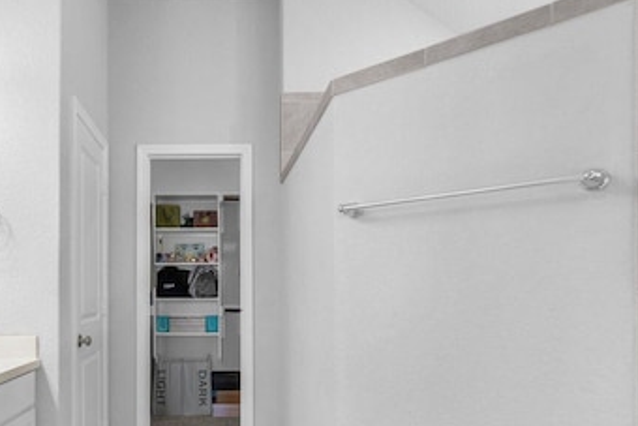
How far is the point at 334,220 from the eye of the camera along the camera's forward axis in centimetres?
184

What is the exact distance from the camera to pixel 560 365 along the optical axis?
1.37 meters

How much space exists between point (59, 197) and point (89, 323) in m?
0.80

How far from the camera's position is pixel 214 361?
5271 millimetres

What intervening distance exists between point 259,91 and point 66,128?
1.48 metres

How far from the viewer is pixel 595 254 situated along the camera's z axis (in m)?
1.35

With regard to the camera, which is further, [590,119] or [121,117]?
[121,117]

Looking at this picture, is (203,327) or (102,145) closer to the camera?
(102,145)

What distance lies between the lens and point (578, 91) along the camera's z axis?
1410 mm

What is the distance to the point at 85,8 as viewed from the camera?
297 cm

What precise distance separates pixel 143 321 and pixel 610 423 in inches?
105

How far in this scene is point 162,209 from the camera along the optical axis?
5318mm

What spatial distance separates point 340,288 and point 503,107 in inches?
25.7

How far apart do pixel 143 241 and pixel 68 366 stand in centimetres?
115

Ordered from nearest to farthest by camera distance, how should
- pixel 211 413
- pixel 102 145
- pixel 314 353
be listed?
pixel 314 353, pixel 102 145, pixel 211 413

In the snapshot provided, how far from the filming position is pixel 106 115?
3.44m

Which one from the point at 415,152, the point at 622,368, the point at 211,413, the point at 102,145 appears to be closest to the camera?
the point at 622,368

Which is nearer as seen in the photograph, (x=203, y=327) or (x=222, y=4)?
(x=222, y=4)

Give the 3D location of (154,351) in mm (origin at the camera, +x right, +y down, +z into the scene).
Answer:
(-1535, 1296, 5096)

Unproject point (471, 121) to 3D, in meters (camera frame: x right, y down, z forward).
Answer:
(0.37, -0.22, 1.58)

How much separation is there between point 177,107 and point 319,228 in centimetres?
193

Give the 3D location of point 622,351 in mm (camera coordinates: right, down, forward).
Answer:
(613, 295, 1294)

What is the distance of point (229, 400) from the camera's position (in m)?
4.91
